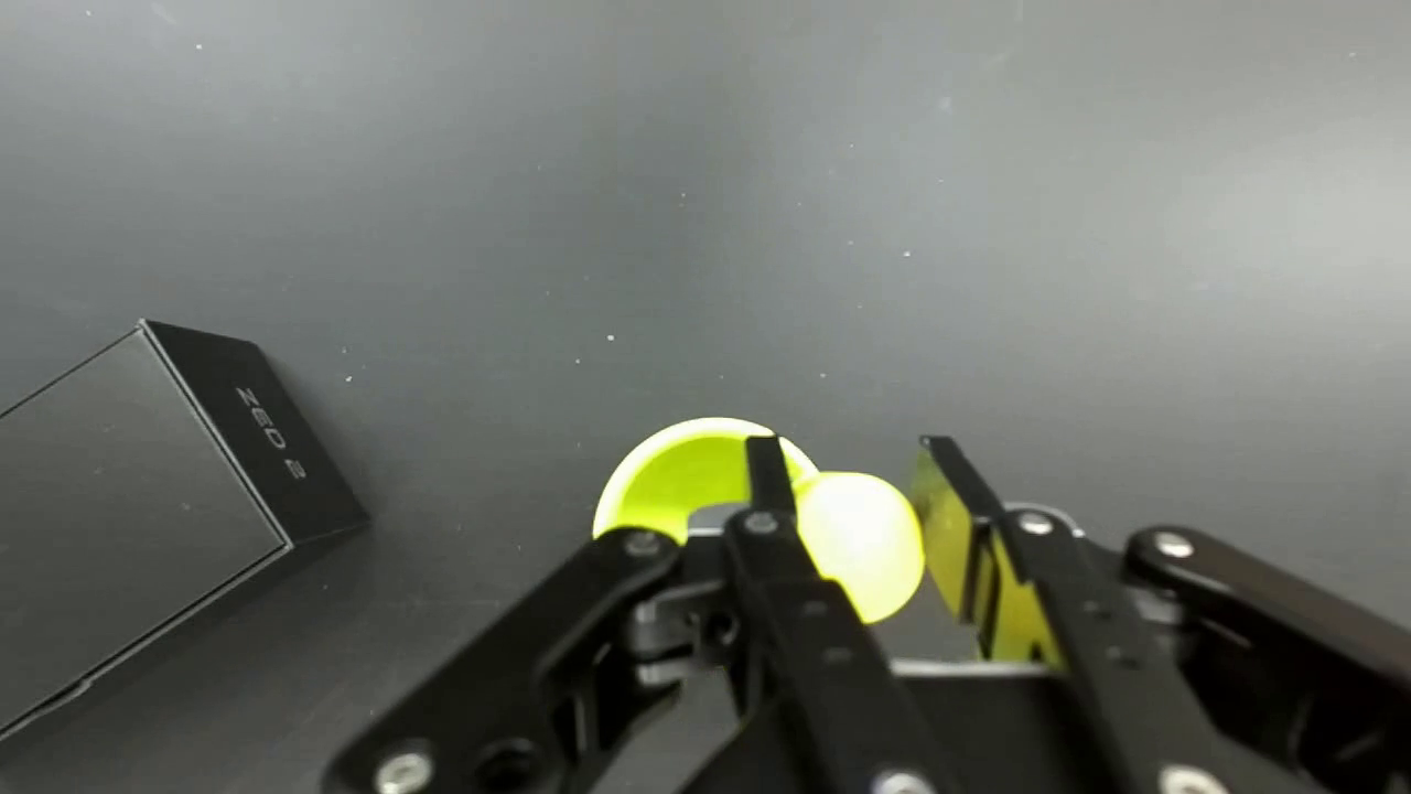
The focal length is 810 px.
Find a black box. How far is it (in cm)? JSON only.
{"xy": [173, 483], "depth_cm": 29.3}
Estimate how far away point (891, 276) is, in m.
0.381
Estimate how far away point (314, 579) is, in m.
0.371
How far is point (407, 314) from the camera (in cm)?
37.4
